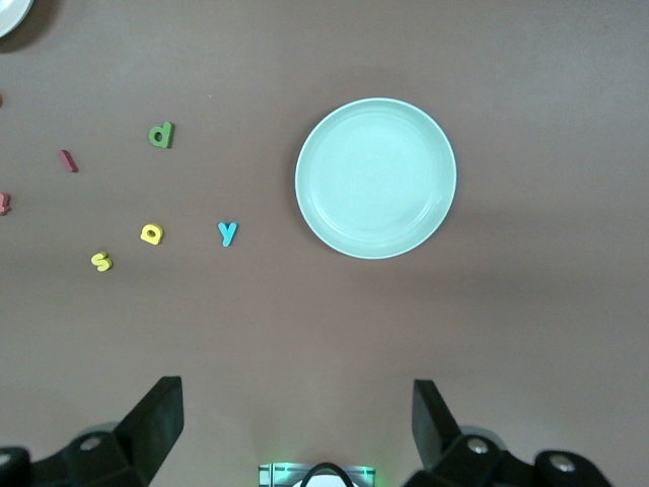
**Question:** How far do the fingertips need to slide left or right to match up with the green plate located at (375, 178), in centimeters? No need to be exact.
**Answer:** 8 right

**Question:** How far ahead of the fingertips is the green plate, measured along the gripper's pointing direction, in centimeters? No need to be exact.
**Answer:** 35

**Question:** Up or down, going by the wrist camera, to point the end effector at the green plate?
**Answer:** up

